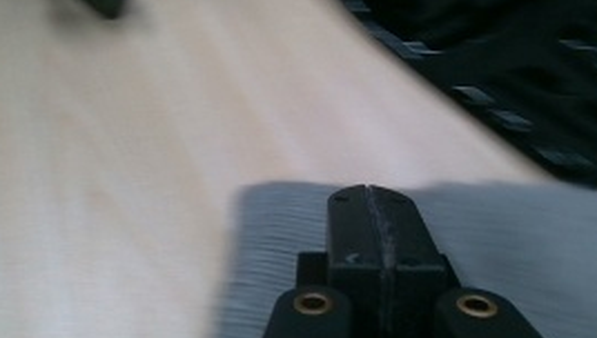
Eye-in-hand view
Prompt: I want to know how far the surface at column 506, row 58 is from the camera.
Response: 7.1 inches.

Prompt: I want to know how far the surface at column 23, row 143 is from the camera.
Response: 7.7 inches.

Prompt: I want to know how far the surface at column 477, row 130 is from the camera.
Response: 7.0 inches.

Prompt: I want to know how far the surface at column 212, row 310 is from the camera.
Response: 5.8 inches.

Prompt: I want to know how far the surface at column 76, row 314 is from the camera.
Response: 6.2 inches.

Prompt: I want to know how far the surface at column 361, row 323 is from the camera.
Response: 3.1 inches.

